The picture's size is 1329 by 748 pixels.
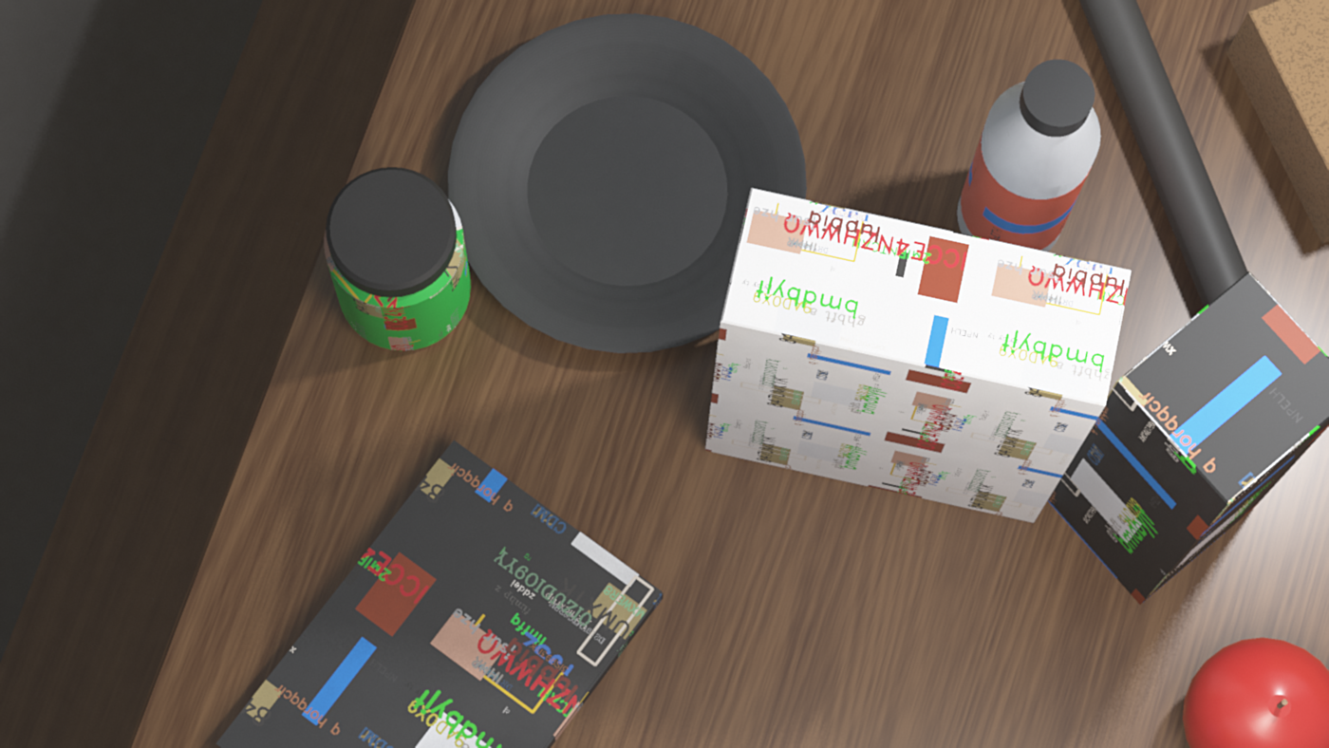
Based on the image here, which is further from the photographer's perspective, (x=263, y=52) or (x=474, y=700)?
(x=263, y=52)

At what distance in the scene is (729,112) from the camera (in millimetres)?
1409

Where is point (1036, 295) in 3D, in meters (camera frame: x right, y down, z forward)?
(0.146, -0.031, 1.179)

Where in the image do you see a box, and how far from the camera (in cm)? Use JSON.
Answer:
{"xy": [910, 356], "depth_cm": 117.2}

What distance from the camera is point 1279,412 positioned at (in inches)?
46.21

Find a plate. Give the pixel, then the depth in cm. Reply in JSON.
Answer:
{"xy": [618, 178], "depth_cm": 140.6}

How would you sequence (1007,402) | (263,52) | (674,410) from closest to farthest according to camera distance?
(1007,402) → (674,410) → (263,52)

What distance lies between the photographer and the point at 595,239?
1398 millimetres

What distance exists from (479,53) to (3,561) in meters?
0.636

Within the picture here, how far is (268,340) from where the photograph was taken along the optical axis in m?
2.031

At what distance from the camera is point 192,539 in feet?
6.541

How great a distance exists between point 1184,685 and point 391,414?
380mm

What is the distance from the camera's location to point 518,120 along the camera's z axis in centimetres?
140.6

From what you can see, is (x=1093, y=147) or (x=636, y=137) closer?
(x=1093, y=147)

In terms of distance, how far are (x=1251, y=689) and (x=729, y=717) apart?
0.230 metres

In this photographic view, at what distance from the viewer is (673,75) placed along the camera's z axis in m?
1.414

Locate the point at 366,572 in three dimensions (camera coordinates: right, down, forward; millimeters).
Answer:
(-133, 89, 1344)

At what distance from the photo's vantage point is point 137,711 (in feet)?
6.439

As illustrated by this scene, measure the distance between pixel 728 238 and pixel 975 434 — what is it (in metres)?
0.198
